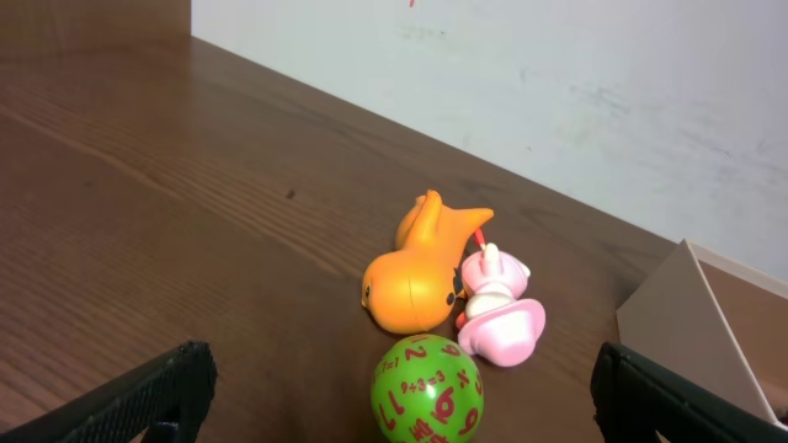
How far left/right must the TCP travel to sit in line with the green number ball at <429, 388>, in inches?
Right 0.7 inches.

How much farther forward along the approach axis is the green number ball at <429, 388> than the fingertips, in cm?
8.1 centimetres.

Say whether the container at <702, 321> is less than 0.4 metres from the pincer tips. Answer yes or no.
Yes.

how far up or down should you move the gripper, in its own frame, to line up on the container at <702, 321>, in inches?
Down 4.4 inches.

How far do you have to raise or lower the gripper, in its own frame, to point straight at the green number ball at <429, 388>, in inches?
Down 3.9 inches.

